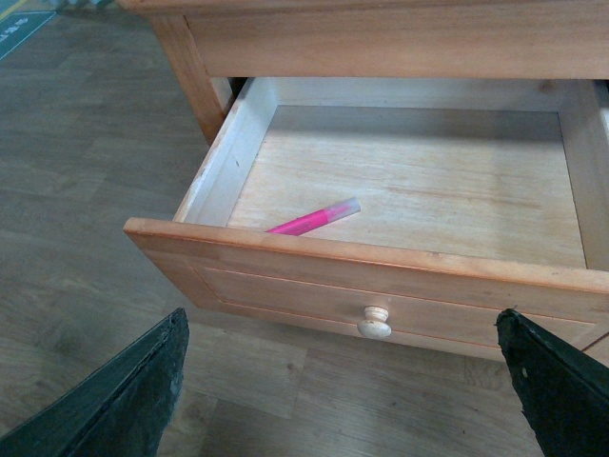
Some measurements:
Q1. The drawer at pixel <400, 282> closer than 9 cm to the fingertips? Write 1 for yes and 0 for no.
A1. 0

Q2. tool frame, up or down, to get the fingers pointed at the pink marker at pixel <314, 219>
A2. down

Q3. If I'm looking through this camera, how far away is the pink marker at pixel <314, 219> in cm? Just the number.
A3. 37.3

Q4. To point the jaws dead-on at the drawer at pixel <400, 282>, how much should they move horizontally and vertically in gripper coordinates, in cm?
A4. right: 5.2 / down: 7.8

